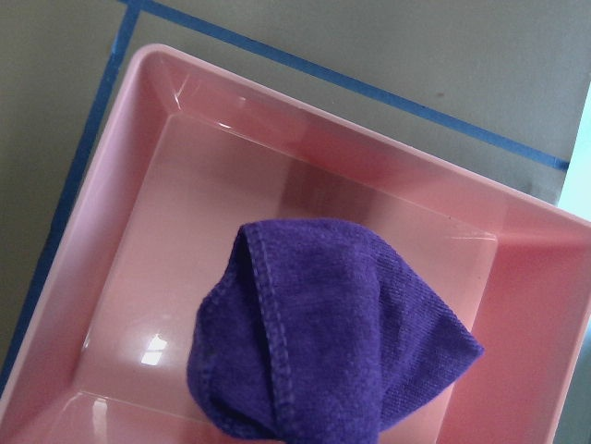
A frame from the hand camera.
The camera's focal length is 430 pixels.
- farthest of the spot at pixel (288, 370) and the spot at pixel (334, 203): the spot at pixel (334, 203)
- closer: the spot at pixel (78, 80) or the spot at pixel (440, 76): the spot at pixel (78, 80)
- closer to camera (the spot at pixel (84, 130) vs the spot at pixel (163, 72)): the spot at pixel (163, 72)
- depth reading for the spot at pixel (212, 128): 13.3 in
- Euclidean distance the spot at pixel (163, 72) to the spot at pixel (334, 203): 6.5 in
- 3D distance between the spot at pixel (288, 370) and the spot at pixel (440, 76): 12.5 in
